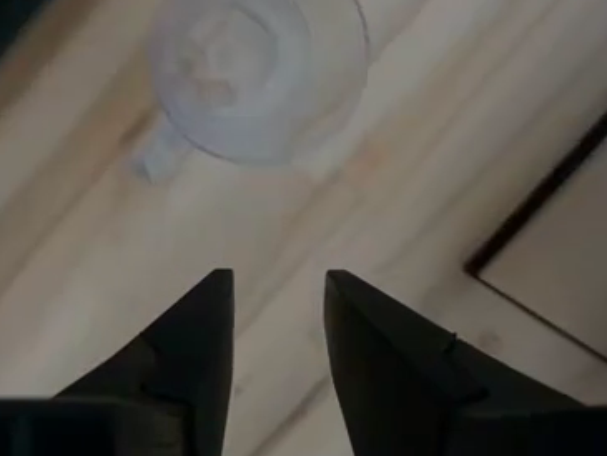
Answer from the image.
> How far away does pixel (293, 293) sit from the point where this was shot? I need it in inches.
11.6 inches.
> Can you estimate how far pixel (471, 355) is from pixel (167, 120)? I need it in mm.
The distance is about 205 millimeters.
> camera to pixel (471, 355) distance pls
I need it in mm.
74 millimeters from the camera.
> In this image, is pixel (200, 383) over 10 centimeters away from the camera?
No.
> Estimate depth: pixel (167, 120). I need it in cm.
It's 24.7 centimeters away.
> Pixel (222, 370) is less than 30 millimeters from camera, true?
No.
